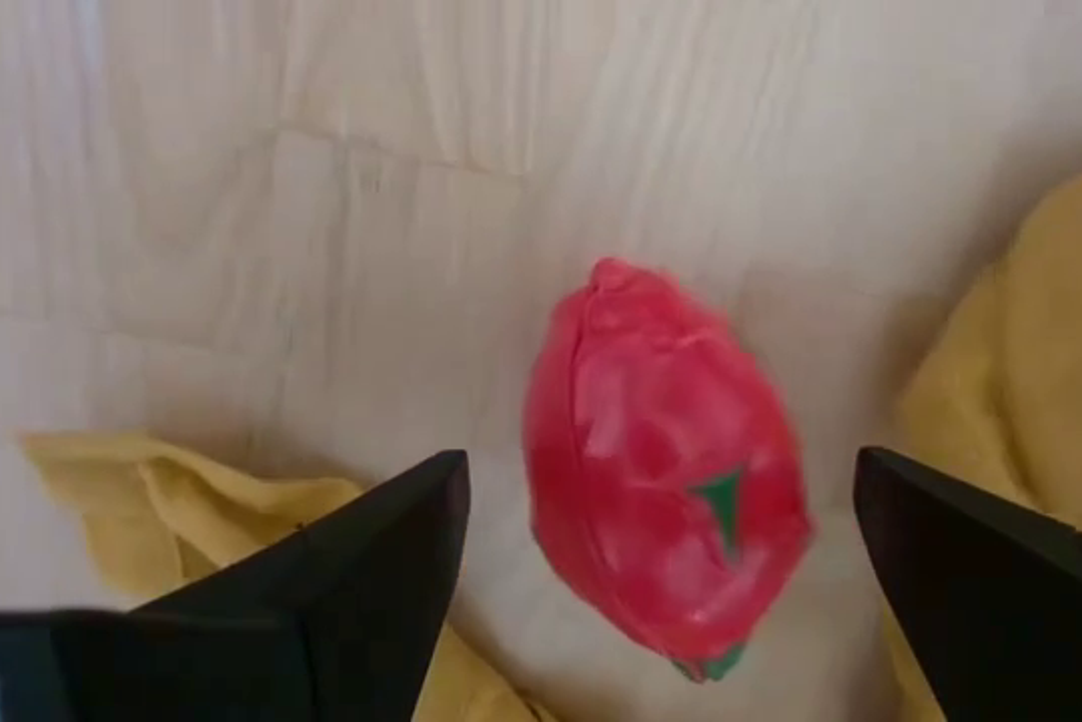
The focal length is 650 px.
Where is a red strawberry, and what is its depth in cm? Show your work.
Location: (660, 478)
Endpoints: (534, 367), (792, 570)
Span in the image = √((792 − 534)² + (570 − 367)²) = 328 px
Physical span ≈ 5.1 cm
Distance from the camera = focal length × physical span ÷ span in the image = 650 × 5.1 ÷ 328 = 10.1 cm
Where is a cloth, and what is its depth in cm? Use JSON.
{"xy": [1046, 321], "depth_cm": 11.5}
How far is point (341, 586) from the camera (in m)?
0.065
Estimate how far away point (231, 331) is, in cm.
12.4
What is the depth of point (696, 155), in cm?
12.7
